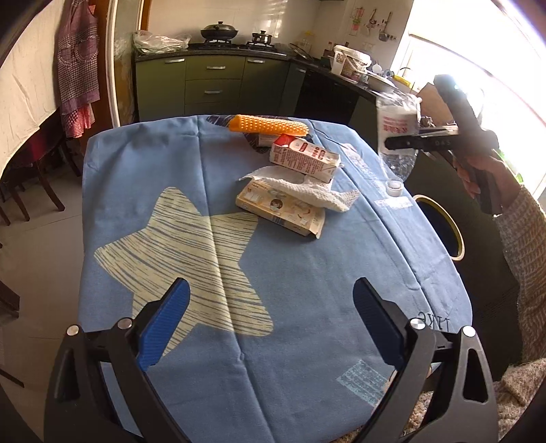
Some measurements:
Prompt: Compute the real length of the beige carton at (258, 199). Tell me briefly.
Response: A ruler laid along the beige carton at (258, 199) would read about 0.116 metres.

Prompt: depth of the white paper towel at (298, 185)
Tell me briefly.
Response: From the viewpoint of this photo, the white paper towel at (298, 185) is 0.287 metres away.

